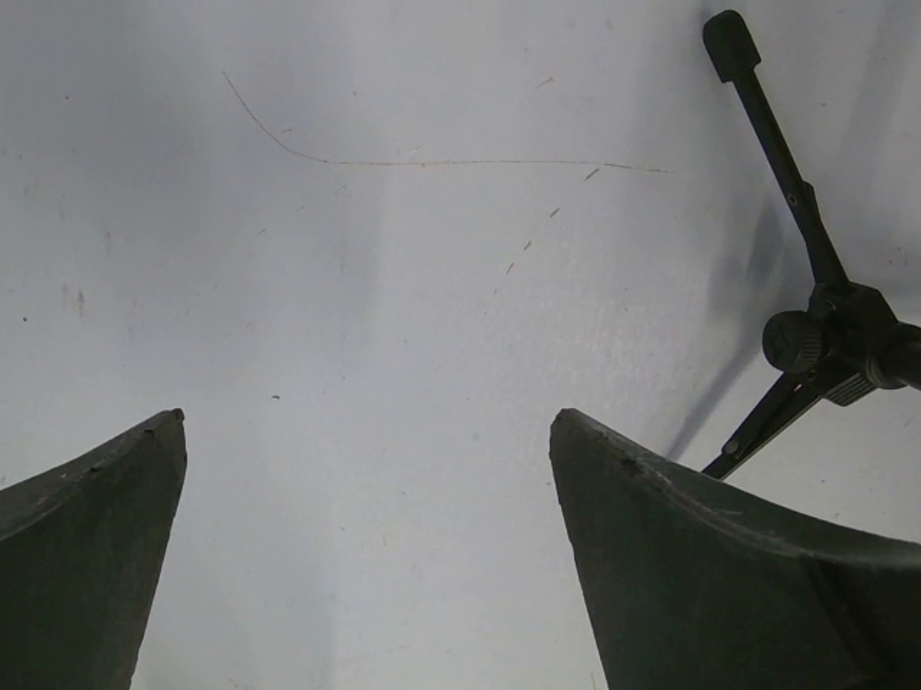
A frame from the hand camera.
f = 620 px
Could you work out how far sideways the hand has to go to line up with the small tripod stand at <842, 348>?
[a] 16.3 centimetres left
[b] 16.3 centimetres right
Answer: b
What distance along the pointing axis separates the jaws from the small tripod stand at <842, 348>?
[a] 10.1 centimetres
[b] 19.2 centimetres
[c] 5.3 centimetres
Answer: c
